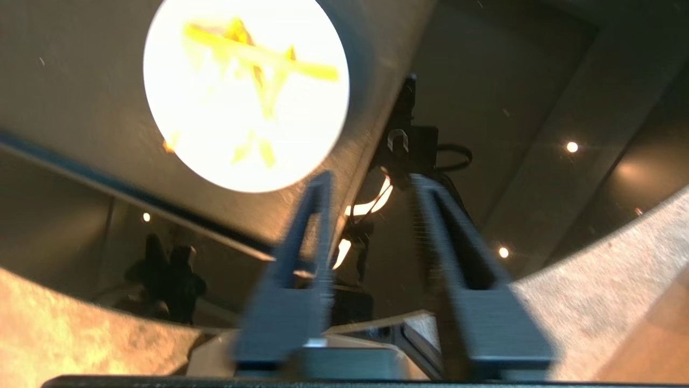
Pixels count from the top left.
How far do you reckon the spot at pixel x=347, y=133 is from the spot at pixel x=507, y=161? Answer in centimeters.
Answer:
about 10.9cm
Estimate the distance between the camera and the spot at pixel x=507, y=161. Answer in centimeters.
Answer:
about 23.3cm
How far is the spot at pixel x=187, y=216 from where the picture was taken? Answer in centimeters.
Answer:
about 27.6cm
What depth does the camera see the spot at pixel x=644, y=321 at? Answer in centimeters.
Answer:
about 69.2cm
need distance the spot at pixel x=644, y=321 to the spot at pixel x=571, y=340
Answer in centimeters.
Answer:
about 13.6cm
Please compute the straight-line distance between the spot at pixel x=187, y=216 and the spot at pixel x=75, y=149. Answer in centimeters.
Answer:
about 10.3cm
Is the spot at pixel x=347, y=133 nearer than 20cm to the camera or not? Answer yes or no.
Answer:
no
